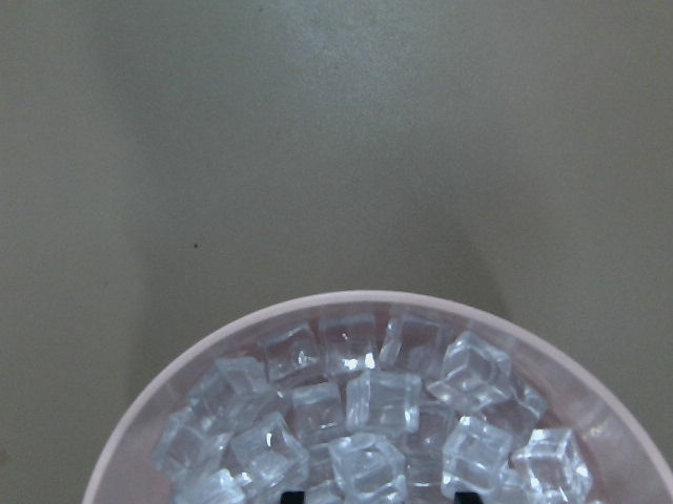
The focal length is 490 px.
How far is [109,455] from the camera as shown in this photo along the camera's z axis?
0.180m

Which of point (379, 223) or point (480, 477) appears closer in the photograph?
point (480, 477)

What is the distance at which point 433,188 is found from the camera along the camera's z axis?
0.248 meters

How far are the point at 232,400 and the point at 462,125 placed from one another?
17.1 cm

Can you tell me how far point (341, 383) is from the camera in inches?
7.47

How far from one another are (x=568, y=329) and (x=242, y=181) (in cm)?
18.2

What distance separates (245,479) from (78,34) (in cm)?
24.9

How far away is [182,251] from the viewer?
0.260 m

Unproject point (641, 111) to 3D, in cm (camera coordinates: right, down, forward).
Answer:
(15.0, -6.9, 24.0)

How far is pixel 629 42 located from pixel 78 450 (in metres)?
0.357

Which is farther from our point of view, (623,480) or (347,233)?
(347,233)

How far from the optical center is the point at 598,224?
240 millimetres

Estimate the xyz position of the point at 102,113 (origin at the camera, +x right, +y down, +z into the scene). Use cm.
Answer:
(-12.9, -7.5, 26.6)

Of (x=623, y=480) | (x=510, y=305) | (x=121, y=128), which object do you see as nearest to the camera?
(x=623, y=480)

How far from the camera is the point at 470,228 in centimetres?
24.6

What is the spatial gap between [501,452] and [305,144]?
0.170 meters

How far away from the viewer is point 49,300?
0.874 ft

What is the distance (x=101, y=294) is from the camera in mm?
264

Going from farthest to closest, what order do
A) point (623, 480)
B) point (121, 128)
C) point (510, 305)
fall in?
1. point (121, 128)
2. point (510, 305)
3. point (623, 480)

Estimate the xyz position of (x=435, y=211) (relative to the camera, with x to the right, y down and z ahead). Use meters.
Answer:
(0.050, -0.020, 0.248)

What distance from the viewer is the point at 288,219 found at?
255 millimetres

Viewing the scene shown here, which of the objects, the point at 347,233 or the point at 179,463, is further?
the point at 347,233

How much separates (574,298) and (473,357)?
0.086m
